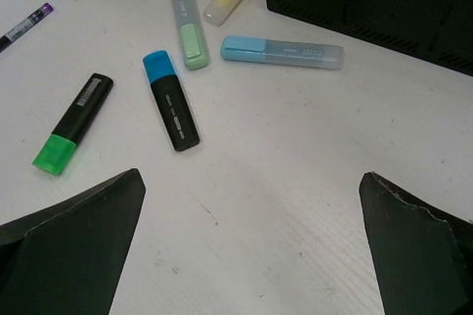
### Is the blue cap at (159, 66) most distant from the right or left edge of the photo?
right

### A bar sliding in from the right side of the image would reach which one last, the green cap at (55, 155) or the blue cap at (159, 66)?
the green cap

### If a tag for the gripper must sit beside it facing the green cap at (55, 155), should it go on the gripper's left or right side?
left

